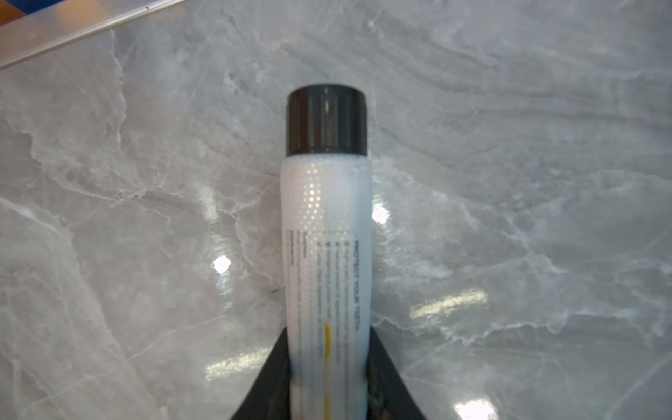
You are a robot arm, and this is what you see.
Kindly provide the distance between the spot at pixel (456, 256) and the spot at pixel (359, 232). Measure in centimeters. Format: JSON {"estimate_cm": 5.4}
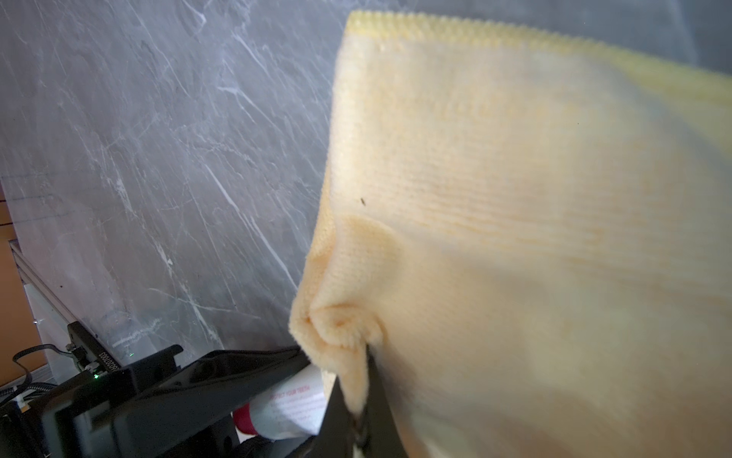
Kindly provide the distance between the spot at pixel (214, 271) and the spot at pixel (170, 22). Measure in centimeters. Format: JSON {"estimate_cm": 13.4}
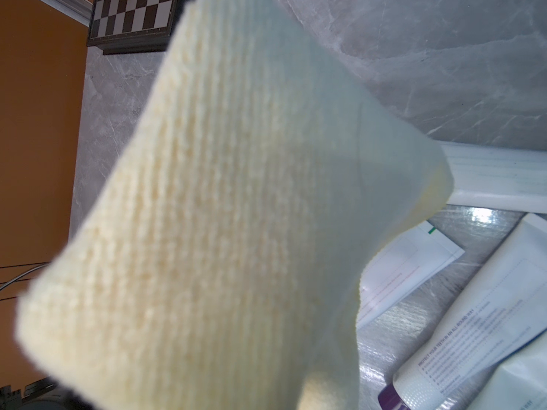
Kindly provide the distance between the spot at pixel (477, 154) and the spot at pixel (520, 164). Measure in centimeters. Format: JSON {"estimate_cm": 2.3}
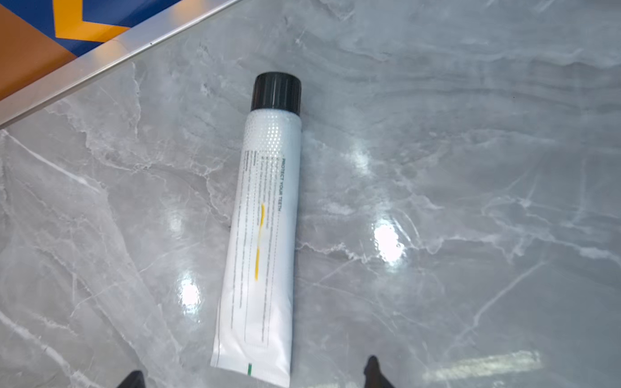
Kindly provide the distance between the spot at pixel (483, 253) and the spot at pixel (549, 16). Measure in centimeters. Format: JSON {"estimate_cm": 11.9}
